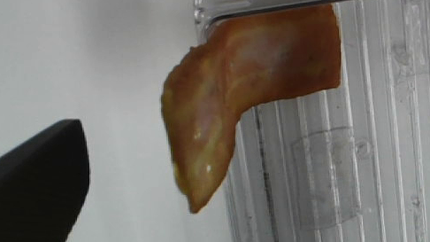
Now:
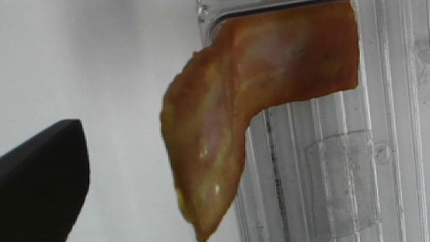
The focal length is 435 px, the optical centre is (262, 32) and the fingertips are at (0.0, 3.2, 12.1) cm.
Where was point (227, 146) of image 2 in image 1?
[218, 132]
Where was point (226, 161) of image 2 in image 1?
[217, 145]
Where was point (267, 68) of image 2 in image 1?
[257, 68]
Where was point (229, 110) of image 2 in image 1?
[221, 101]
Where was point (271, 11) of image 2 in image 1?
[260, 14]
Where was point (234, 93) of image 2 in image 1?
[226, 88]
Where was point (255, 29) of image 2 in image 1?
[246, 32]
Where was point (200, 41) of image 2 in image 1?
[196, 40]
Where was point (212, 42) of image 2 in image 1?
[207, 41]
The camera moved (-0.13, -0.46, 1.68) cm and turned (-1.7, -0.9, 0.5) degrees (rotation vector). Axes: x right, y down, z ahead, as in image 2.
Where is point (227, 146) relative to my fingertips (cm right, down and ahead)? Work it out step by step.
Same point in image 1: (218, 132)
Lens distortion: small
Without the rotation = (218, 132) rotated by (1.7, 0.9, -0.5) degrees = (226, 119)
Disparity in y = 119 − 146 = -27 px
Pixels from centre = 119 − 32 = 87 px
Depth = (focal length × move down − pixels from centre × move ahead) / disparity = (435 × (-0.46) − 87 × 1.68) / (-27) = (-200.1 − 146.16) / (-27) = -346.26 / (-27) = 12.8 cm
Right of the camera = (x − centre x) × depth / focal length = (227 − 262) × 12.8 / 435 = -1.0 cm
Down from the camera = (y − centre y) × depth / focal length = (146 − 32) × 12.8 / 435 = 3.4 cm
From the fingertips = (right, down, depth) − fingertips = (-1.0, 3.4, 12.8) − (0.0, 3.2, 12.1) = (-1.0, 0.2, 0.7) cm
Would the fingertips close on that exact spot? maybe
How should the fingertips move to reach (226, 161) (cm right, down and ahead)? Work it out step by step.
Same point in image 1: (217, 145)
Lens distortion: small
Without the rotation = (217, 145) rotated by (1.7, 0.9, -0.5) degrees = (225, 132)
Disparity in y = 132 − 161 = -29 px
Pixels from centre = 132 − 32 = 100 px
Depth = (focal length × move down − pixels from centre × move ahead) / disparity = (435 × (-0.46) − 100 × 1.68) / (-29) = (-200.1 − 168) / (-29) = -368.1 / (-29) = 12.7 cm
Right of the camera = (x − centre x) × depth / focal length = (226 − 262) × 12.7 / 435 = -1.1 cm
Down from the camera = (y − centre y) × depth / focal length = (161 − 32) × 12.7 / 435 = 3.8 cm
From the fingertips = (right, down, depth) − fingertips = (-1.1, 3.8, 12.7) − (0.0, 3.2, 12.1) = (-1.1, 0.6, 0.6) cm
Would the fingertips close on that exact spot? yes
